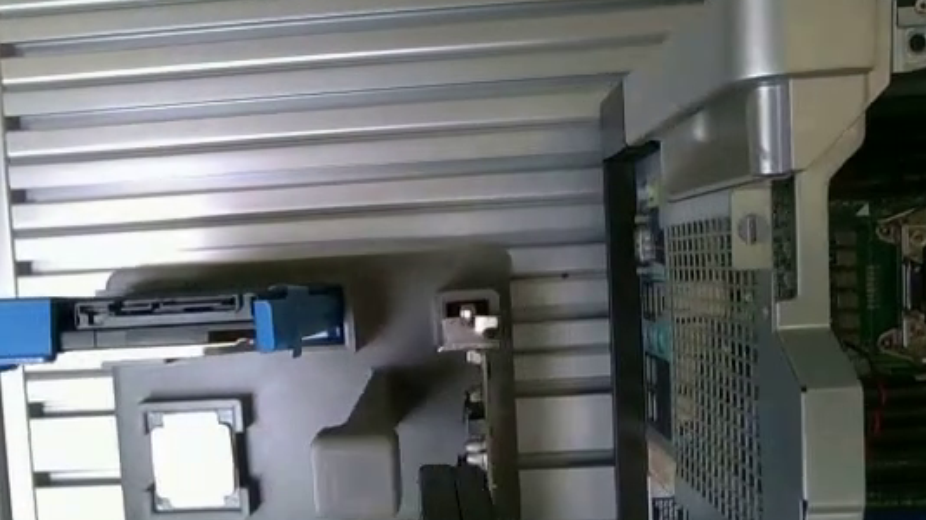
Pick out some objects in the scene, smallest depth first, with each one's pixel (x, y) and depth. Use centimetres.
- metal bracket: [469, 321], 30.6 cm
- black plastic part: [661, 387], 31.6 cm

